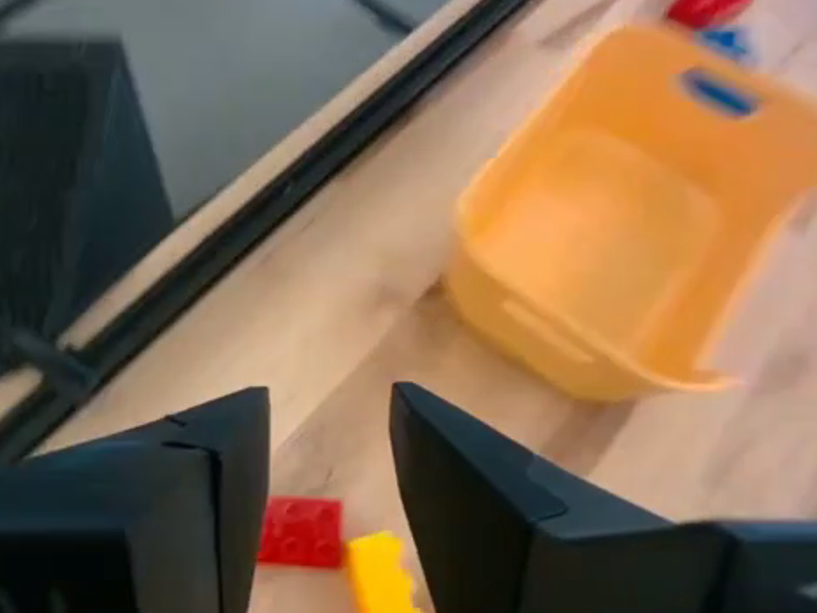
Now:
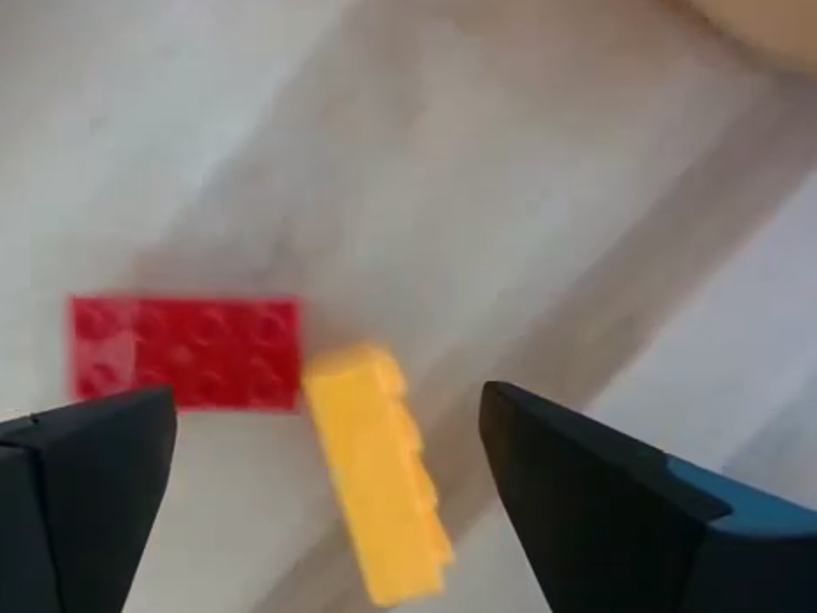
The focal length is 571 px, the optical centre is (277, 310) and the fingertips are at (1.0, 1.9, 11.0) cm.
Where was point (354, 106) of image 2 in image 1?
[369, 402]
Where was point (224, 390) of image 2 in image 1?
[299, 554]
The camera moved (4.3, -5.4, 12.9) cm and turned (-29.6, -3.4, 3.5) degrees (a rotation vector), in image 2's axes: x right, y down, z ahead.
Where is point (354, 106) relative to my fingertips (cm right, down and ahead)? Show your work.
Same point in image 1: (369, 402)
Lens distortion: small
With the camera's turn undone = (369, 402) rotated by (29.6, 3.4, -3.5) degrees = (407, 89)
Disparity in x = 407 - 354 = 53 px
Pixels from centre = 407 - 277 = 130 px
Depth = (focal length × move right - pixels from centre × move ahead) / disparity = (571 × 4.3 - 130 × 12.9) / 53 = (2455.3 - 1677) / 53 = 778.3 / 53 = 14.7 cm
Right of the camera = (x - centre x) × depth / focal length = (354 - 277) × 14.7 / 571 = 2.0 cm
Down from the camera = (y - centre y) × depth / focal length = (106 - 310) × 14.7 / 571 = -5.3 cm
From the fingertips = (right, down, depth) - fingertips = (2.0, -5.3, 14.7) - (1.0, 1.9, 11.0) = (1.0, -7.2, 3.7) cm
Between the fingers? no
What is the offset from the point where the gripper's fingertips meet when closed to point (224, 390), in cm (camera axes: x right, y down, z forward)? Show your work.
Same point in image 1: (299, 554)
Lens distortion: small
With the camera's turn undone = (299, 554) rotated by (29.6, 3.4, -3.5) degrees = (336, 243)
Disparity in y = 243 - 390 = -147 px
Pixels from centre = 243 - 310 = -67 px
Depth = (focal length × move down - pixels from centre × move ahead) / disparity = (571 × (-5.4) - (-67) × 12.9) / (-147) = (-3083.4 - (-864.3)) / (-147) = -2219.1 / (-147) = 15.1 cm
Right of the camera = (x - centre x) × depth / focal length = (224 - 277) × 15.1 / 571 = -1.4 cm
Down from the camera = (y - centre y) × depth / focal length = (390 - 310) × 15.1 / 571 = 2.1 cm
From the fingertips = (right, down, depth) - fingertips = (-1.4, 2.1, 15.1) - (1.0, 1.9, 11.0) = (-2.4, 0.2, 4.1) cm
Between the fingers? no
